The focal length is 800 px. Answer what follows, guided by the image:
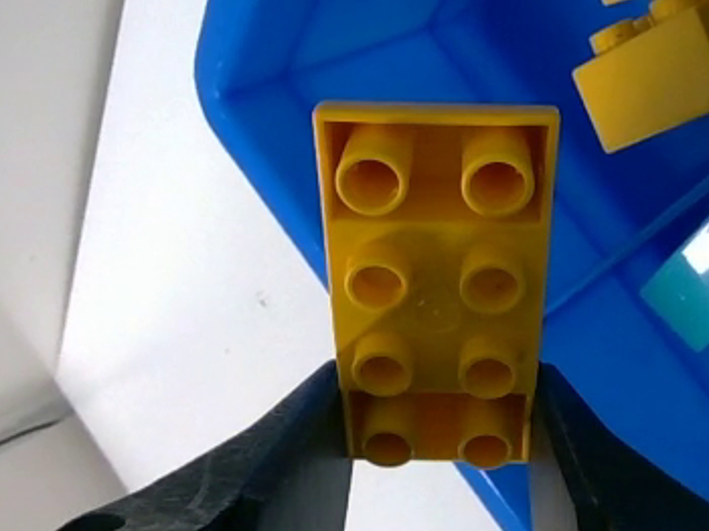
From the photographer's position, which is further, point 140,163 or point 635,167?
point 140,163

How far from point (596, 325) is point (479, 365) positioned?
0.075 meters

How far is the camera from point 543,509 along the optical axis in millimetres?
122

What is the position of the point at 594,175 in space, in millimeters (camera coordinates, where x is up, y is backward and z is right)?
(24, -207, 64)

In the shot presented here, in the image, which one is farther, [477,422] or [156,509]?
[477,422]

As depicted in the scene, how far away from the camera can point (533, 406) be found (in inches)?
5.08

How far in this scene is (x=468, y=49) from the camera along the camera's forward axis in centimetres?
21.6

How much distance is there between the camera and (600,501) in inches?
3.16

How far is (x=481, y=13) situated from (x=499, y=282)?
12.1 cm

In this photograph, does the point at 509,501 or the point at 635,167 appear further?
the point at 635,167

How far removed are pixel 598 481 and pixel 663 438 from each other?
106 mm

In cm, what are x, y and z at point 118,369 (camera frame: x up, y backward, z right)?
(-8.8, -70.1, -19.5)

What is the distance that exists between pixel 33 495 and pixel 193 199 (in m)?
0.647

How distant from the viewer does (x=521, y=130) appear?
108mm

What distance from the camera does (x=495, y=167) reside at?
11.1 centimetres

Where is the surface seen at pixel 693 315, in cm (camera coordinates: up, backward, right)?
(-1.1, -16.3, 7.3)

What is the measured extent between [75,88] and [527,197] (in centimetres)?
38.2

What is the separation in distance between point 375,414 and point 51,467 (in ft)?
3.005

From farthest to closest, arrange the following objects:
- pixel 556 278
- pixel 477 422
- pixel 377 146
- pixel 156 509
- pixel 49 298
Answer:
1. pixel 49 298
2. pixel 556 278
3. pixel 477 422
4. pixel 377 146
5. pixel 156 509

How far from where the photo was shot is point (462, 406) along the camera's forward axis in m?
0.131

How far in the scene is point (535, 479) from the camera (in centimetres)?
13.6

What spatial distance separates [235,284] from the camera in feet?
1.429

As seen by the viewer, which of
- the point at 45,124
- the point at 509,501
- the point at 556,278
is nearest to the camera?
the point at 509,501
